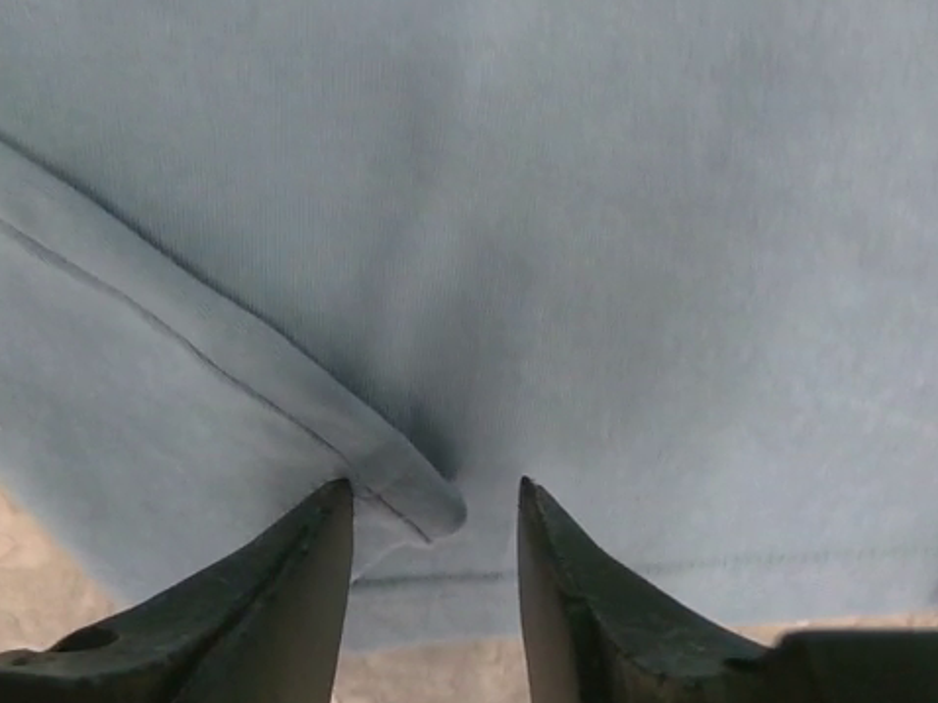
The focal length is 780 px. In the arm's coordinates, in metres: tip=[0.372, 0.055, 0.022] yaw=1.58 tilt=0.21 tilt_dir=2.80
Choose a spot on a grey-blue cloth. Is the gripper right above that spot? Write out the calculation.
Grey-blue cloth: pixel (676, 228)
Going straight down, the gripper lands at: (430, 486)
Gap right in the picture: about 0.041 m
Gap up in the picture: about 0.051 m
Picture right, in the arm's axes = (cos(yaw), sin(yaw)) = (cos(1.58), sin(1.58)) = (-0.009, 1.000)
Picture up, in the arm's axes = (-sin(yaw), cos(yaw)) = (-1.000, -0.009)
Move = gap right * picture right + gap up * picture up = 0.041 * (-0.009, 1.000) + 0.051 * (-1.000, -0.009) = (-0.051, 0.041) m
Goal = tip + move = (0.372, 0.055) + (-0.051, 0.041) = (0.321, 0.096) m
Distance to move = sqrt((-0.051)^2 + 0.041^2) = 0.065 m
Lined up (within 0.02 m)? 0.065 >= 0.02, so no
